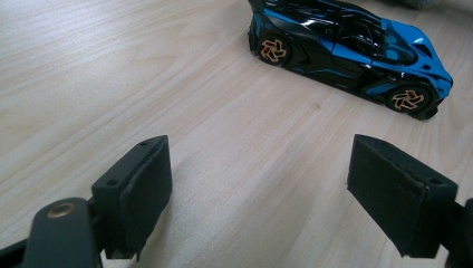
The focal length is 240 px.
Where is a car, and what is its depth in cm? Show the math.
Position in the image: (364, 53)
Endpoints: (254, 13), (451, 85)
Apparent span = sqrt((451 - 254)^2 + (85 - 13)^2) = 210 px
Real span ≈ 13.4 cm
Distance from the camera = focal length * real span / apparent span = 240 * 13.4 / 210 = 15.3 cm
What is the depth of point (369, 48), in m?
0.150
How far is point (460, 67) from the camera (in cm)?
21.0
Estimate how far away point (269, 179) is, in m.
0.120
